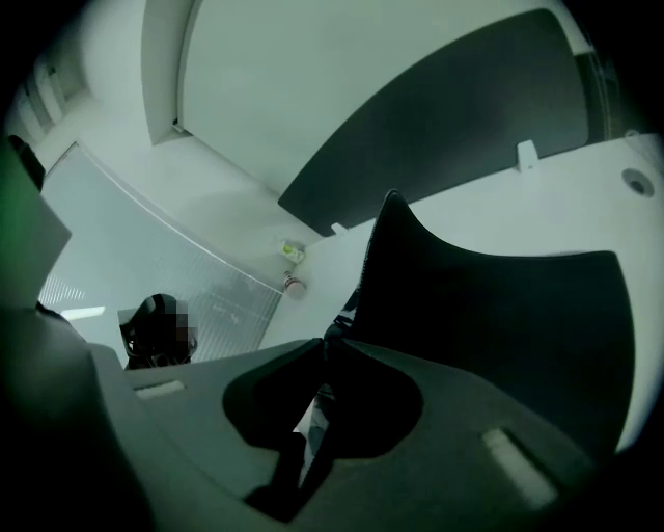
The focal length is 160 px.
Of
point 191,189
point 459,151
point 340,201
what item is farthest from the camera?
point 191,189

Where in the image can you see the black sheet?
(488, 311)

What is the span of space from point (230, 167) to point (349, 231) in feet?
2.21

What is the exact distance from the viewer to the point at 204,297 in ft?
1.82

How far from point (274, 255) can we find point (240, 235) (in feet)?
0.61

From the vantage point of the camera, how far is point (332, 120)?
0.37 meters

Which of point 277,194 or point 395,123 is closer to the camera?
point 395,123

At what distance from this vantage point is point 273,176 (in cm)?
63.1

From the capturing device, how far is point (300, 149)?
1.581 ft

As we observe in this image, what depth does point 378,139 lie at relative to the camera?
248mm

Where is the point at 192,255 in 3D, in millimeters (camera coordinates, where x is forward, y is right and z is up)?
(540, -586, 33)

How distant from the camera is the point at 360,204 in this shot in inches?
16.45

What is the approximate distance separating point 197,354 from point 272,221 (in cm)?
71.0

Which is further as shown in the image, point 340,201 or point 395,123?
point 340,201

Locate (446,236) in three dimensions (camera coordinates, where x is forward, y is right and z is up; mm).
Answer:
(244, 210, 48)

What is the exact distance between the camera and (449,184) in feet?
0.88

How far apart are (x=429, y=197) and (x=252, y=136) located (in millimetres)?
644

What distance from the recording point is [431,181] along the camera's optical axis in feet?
0.93
